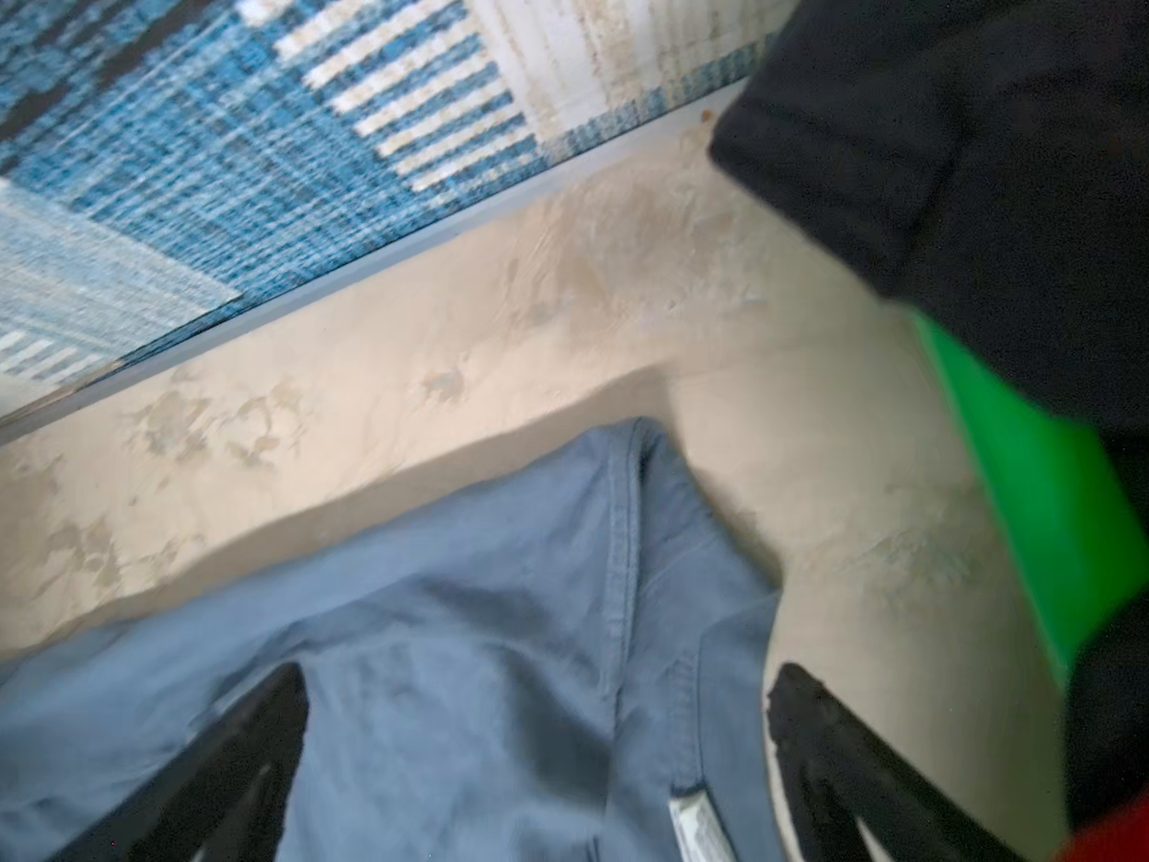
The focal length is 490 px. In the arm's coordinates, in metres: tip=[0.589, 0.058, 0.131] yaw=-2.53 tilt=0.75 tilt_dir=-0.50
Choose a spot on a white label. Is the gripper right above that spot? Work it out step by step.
White label: at (707, 836)
Going straight down, the gripper lands at: (633, 617)
Offset right in the image ≈ 0.021 m
Offset up in the image ≈ -0.071 m
Image right, in the arm's axes = (cos(yaw), sin(yaw)) = (cos(-2.53), sin(-2.53)) = (-0.819, -0.574)
Image up, in the arm's axes = (-sin(yaw), cos(yaw)) = (0.574, -0.819)
Move = offset right × image right + offset up × image up = 0.021 × (-0.819, -0.574) + (-0.071) × (0.574, -0.819) = (-0.058, 0.046) m
Target = tip + move = (0.589, 0.058) + (-0.058, 0.046) = (0.531, 0.104) m
Length of the move = √((-0.058)² + 0.046²) = 0.074 m
Lined up (within 0.02 m)? 0.074 ≥ 0.02, so no
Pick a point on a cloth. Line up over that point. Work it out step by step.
Cloth: at (526, 641)
Going straight down, the gripper lands at: (633, 617)
Offset right in the image ≈ -0.045 m
Offset up in the image ≈ -0.012 m
Image right, in the arm's axes = (cos(yaw), sin(yaw)) = (cos(-2.53), sin(-2.53)) = (-0.819, -0.574)
Image up, in the arm's axes = (-sin(yaw), cos(yaw)) = (0.574, -0.819)
Move = offset right × image right + offset up × image up = -0.045 × (-0.819, -0.574) + (-0.012) × (0.574, -0.819) = (0.030, 0.036) m
Target = tip + move = (0.589, 0.058) + (0.030, 0.036) = (0.619, 0.094) m
Length of the move = √(0.030² + 0.036²) = 0.047 m
Lined up already (within 0.02 m)? 0.047 ≥ 0.02, so no
